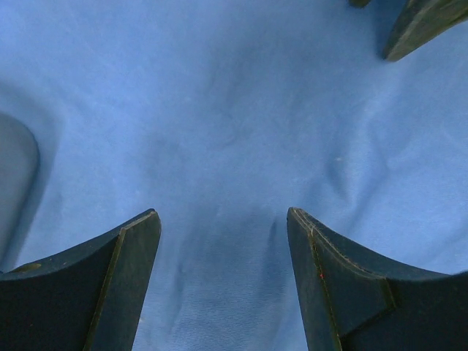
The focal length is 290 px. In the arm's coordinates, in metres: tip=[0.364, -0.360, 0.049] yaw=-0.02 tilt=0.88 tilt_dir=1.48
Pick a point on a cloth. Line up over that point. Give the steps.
Cloth: at (216, 113)
Where the gripper would land: (221, 210)
Error right in the image ≈ -0.002 m
Error up in the image ≈ 0.057 m
Image right, in the arm's axes = (cos(yaw), sin(yaw)) = (cos(-0.02), sin(-0.02)) = (1.000, -0.020)
Image up, in the arm's axes = (-sin(yaw), cos(yaw)) = (0.020, 1.000)
Move = error right × image right + error up × image up = -0.002 × (1.000, -0.020) + 0.057 × (0.020, 1.000) = (-0.001, 0.057) m
New position = tip + move = (0.364, -0.360) + (-0.001, 0.057) = (0.363, -0.303) m
Length of the move = √((-0.001)² + 0.057²) = 0.057 m
Lined up to begin with (within 0.02 m)? 0.057 ≥ 0.02, so no
